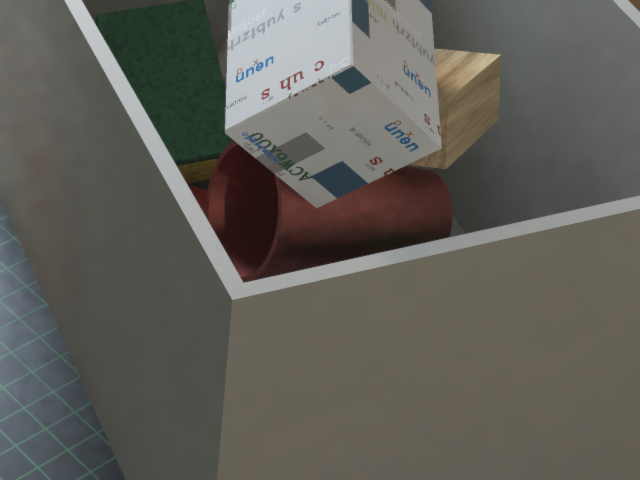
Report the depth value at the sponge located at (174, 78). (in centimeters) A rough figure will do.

About 91 cm.

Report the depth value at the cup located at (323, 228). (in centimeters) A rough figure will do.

About 77 cm.

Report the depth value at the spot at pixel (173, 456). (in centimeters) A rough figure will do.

About 74 cm.

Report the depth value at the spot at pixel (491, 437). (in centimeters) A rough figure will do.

About 75 cm.

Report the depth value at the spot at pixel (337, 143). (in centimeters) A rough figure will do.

About 73 cm.

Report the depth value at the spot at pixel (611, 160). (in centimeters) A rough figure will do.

About 84 cm.

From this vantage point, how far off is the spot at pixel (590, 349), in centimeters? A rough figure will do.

The camera is 74 cm from the spot at pixel (590, 349).

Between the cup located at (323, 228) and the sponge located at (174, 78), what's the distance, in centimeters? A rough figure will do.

Straight line: 18 cm.

